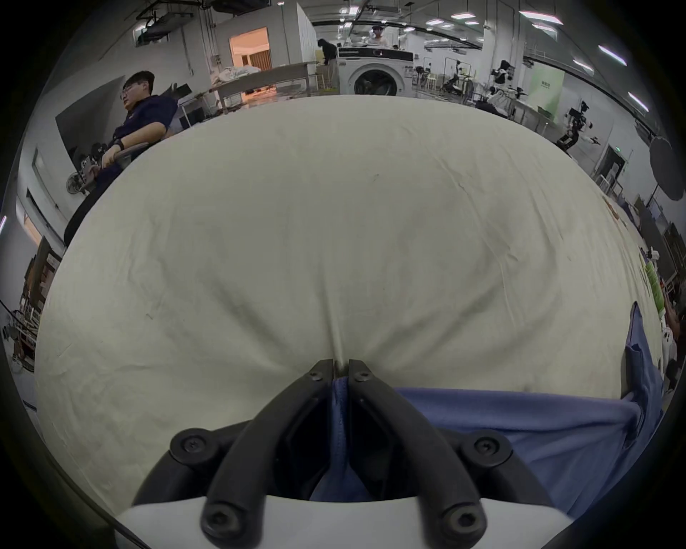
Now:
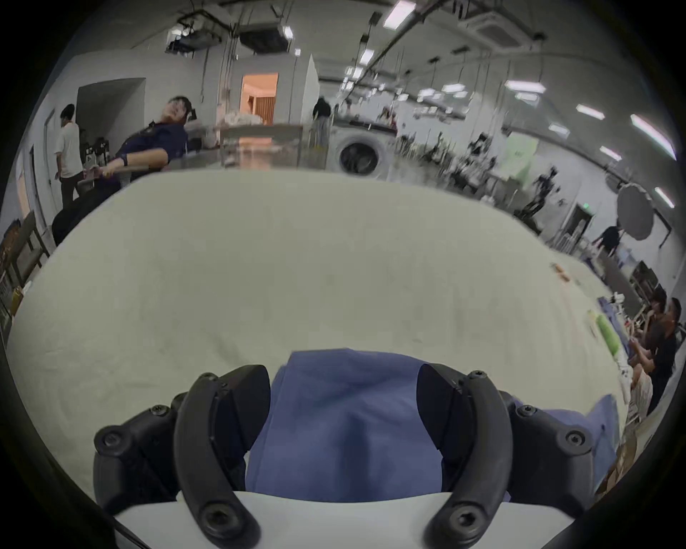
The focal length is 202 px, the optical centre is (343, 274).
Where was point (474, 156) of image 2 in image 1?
[498, 84]
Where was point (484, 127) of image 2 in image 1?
[504, 55]
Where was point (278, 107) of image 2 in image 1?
[275, 57]
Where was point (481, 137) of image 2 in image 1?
[503, 65]
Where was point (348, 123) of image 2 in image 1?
[357, 51]
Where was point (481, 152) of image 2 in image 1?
[505, 80]
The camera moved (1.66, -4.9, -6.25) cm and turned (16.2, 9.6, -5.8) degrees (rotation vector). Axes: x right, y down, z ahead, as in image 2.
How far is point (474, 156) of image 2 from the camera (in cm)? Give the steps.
Same point in image 1: (498, 84)
Lens distortion: too large to triangulate
Depth by eye ≈ 349.4 cm
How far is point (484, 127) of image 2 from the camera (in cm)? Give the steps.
Same point in image 1: (504, 55)
Lens distortion: too large to triangulate
Depth by eye ≈ 430.7 cm
